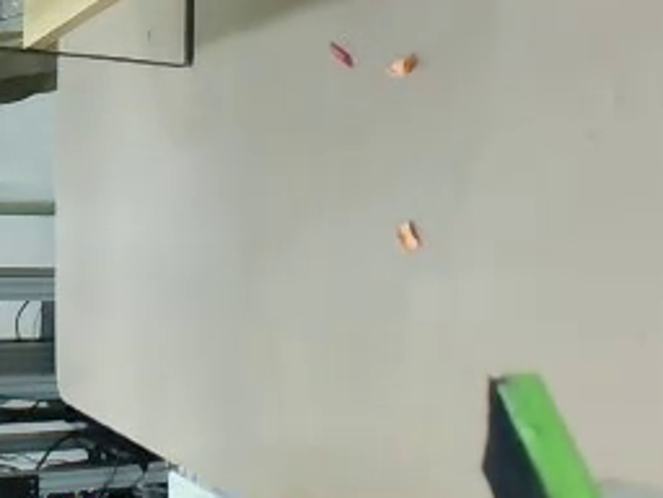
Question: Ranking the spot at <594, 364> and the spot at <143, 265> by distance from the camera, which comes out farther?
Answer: the spot at <143, 265>

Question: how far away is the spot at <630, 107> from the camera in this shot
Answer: 17.2 inches

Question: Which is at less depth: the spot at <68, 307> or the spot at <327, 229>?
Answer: the spot at <327, 229>

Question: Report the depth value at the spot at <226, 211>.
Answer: 30.9 inches

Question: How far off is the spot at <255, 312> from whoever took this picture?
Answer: 29.5 inches

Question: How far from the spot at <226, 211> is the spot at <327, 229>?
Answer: 5.9 inches

